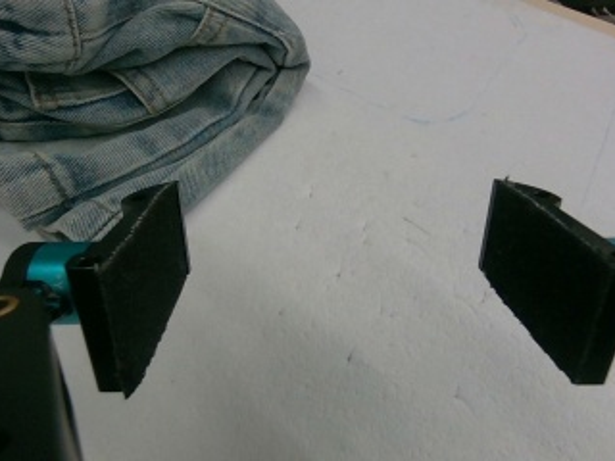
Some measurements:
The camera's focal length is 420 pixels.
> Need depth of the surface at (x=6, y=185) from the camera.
The surface at (x=6, y=185) sits 13.2 cm from the camera.
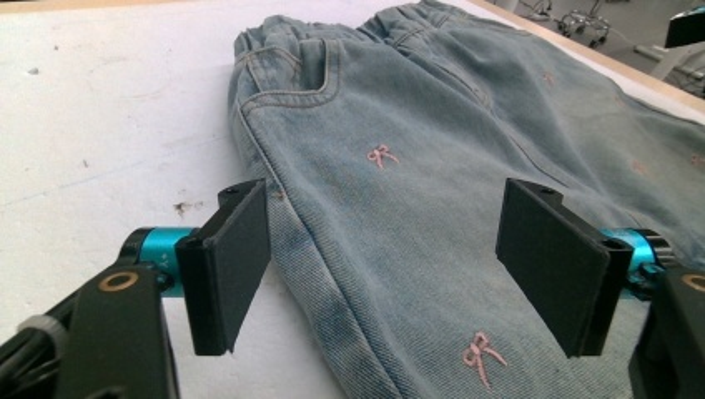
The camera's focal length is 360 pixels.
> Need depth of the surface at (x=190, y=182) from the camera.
The surface at (x=190, y=182) sits 18.8 cm from the camera.
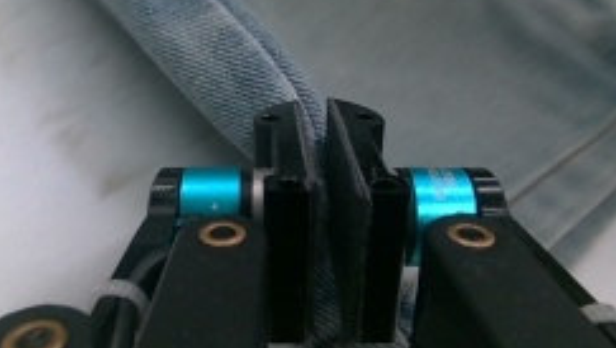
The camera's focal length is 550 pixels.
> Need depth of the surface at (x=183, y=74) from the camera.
The surface at (x=183, y=74) sits 12.3 cm from the camera.
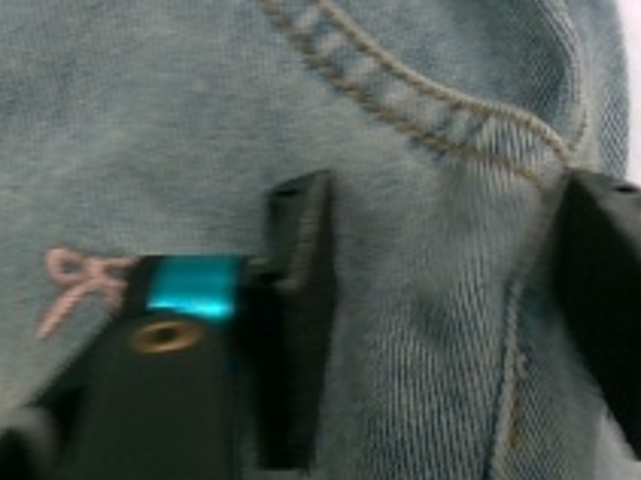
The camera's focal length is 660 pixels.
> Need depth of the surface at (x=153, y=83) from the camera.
The surface at (x=153, y=83) sits 12.8 cm from the camera.
